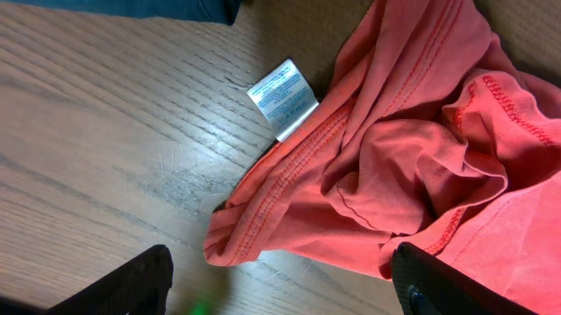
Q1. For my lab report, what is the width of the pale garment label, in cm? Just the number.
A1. 3.2

